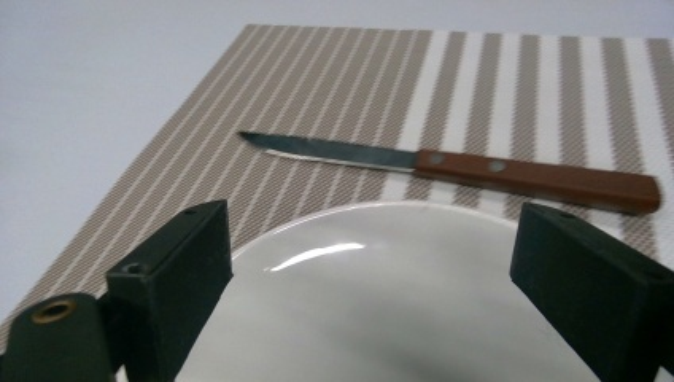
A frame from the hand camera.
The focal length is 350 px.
Input: How far does the spot at (382, 78) lie from the point of view of this shot?
Output: 219 mm.
Input: Roughly how much farther back than the spot at (574, 115) is the spot at (145, 56)?
Output: 100 mm.
Input: What's the depth to the knife at (452, 163)?
Output: 164 mm.
Input: From the camera's point of view, is the spot at (124, 78) more than 200 mm away? Yes or no?
Output: Yes.
Input: What's the depth of the spot at (104, 128) in this frame?
Output: 236 mm.
Input: Give me the range from the camera to the spot at (447, 132).
Output: 186 mm.
